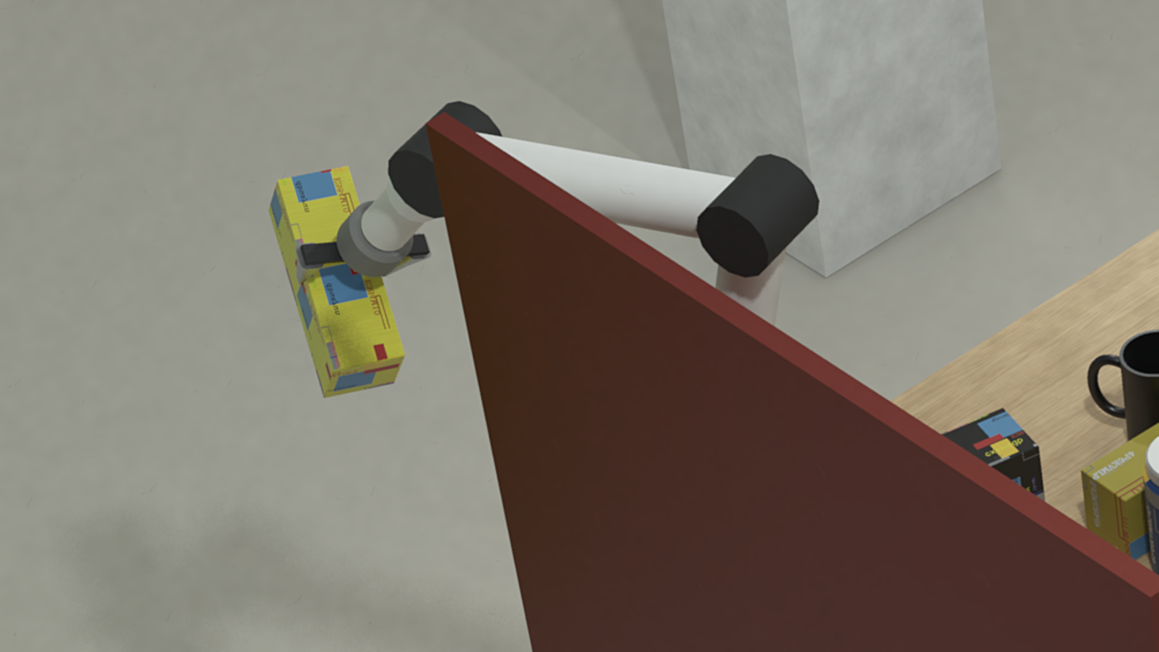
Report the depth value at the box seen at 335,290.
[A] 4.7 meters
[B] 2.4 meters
[A]
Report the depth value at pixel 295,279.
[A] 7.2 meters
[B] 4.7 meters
[B]
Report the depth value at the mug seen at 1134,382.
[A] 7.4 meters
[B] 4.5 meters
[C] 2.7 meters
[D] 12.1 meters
[B]
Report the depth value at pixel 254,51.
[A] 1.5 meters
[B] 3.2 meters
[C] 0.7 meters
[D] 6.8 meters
[D]
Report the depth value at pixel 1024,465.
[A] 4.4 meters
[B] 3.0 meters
[A]
